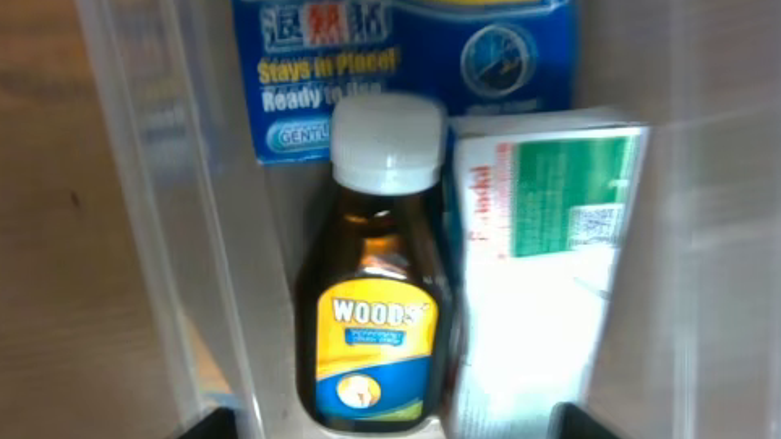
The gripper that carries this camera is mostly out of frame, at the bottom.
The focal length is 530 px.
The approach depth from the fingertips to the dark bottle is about 0.06 m.
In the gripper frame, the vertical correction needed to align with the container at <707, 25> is 0.06 m up.
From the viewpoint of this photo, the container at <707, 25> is 0.20 m away.
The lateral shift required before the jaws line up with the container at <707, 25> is 0.12 m right.
